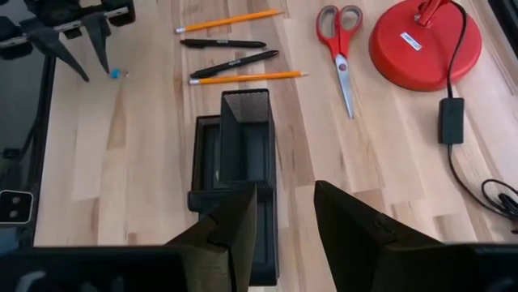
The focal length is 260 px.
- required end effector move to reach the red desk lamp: right 208 millimeters; up 77 millimeters; forward 313 millimeters
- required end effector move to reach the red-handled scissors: right 102 millimeters; up 81 millimeters; forward 350 millimeters
